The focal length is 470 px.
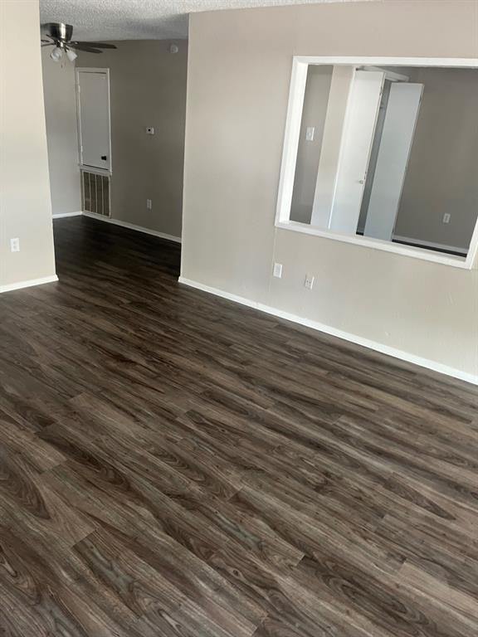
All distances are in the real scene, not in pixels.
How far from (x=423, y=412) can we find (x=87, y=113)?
6.18 meters

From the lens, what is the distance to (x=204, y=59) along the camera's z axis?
3977 millimetres

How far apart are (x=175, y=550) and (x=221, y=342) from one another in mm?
1925

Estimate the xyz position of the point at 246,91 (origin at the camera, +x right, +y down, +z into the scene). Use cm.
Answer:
(6, -185, 380)

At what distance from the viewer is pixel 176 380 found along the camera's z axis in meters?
3.04

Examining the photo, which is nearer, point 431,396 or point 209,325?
point 431,396

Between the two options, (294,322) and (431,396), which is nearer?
(431,396)

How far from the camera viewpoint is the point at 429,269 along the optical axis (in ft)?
10.9

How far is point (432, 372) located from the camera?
11.3 feet

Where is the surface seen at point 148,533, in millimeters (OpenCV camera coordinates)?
(-370, 877, 1897)

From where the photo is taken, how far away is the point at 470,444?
269 centimetres

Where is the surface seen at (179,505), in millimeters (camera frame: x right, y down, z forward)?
(-261, 823, 2049)

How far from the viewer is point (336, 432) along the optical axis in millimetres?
2668

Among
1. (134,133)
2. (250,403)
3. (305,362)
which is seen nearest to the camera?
(250,403)

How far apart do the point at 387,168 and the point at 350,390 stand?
13.6ft

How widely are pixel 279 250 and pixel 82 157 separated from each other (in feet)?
14.6

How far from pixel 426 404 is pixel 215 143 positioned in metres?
2.78

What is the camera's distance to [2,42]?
3.56m

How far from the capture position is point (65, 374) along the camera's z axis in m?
2.98

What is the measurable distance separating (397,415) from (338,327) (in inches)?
44.1

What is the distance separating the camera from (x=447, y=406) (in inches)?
120

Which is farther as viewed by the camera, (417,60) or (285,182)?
(285,182)

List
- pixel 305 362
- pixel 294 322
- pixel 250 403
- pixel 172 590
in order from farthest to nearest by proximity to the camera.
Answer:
pixel 294 322 > pixel 305 362 > pixel 250 403 > pixel 172 590
